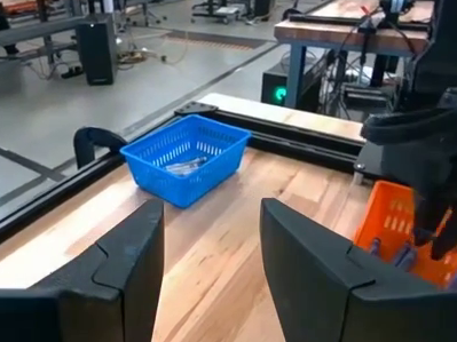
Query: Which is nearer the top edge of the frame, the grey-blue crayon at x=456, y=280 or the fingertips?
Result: The fingertips.
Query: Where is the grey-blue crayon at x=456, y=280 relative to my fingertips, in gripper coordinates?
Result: Right: 9.8 inches, down: 7.0 inches and forward: 7.5 inches.
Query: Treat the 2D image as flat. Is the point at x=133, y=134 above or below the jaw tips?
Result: Above.
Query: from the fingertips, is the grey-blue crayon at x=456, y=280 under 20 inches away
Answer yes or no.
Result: Yes.
